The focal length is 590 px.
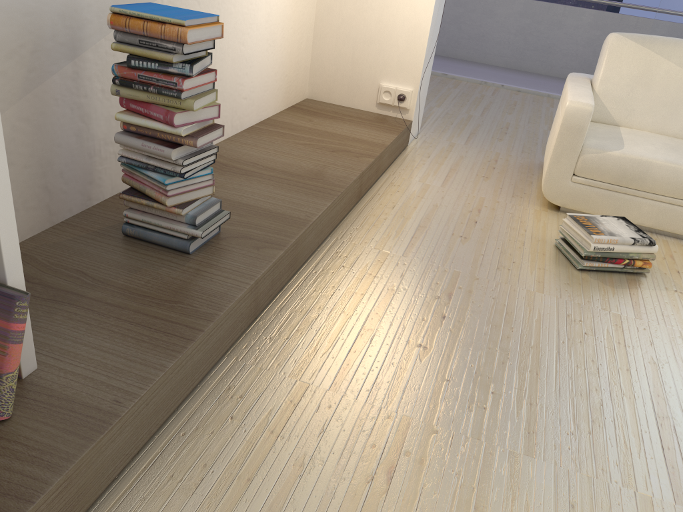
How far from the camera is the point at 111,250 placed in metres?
1.83

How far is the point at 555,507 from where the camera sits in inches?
54.2

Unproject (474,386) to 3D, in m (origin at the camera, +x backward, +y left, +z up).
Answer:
(-1.73, -0.39, -0.38)

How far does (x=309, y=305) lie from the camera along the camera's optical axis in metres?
2.00

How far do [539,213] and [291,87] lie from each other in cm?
161

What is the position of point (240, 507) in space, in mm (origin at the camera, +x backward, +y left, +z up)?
(-1270, 217, -539)

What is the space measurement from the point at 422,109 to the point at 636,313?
2.14 m

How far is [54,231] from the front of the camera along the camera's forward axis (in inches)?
74.2

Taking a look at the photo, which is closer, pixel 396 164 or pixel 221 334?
pixel 221 334

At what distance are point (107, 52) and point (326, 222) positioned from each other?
0.99 metres

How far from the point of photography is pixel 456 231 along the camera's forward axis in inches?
106

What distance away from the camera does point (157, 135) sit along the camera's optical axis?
1749mm

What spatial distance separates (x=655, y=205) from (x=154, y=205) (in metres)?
2.36

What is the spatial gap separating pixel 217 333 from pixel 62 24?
1.02 m

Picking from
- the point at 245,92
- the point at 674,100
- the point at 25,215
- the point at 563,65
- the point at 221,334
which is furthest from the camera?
the point at 563,65

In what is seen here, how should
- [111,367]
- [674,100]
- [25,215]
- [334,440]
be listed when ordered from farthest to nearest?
[674,100]
[25,215]
[334,440]
[111,367]

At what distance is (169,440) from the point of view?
1.41 m

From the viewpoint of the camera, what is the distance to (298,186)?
2.48 meters

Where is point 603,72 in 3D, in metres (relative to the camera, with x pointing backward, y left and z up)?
(-3.26, -1.44, 1.01)

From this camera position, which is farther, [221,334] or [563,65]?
[563,65]

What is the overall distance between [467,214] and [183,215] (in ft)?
4.99

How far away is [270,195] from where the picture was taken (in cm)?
237

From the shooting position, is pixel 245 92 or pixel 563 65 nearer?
pixel 245 92
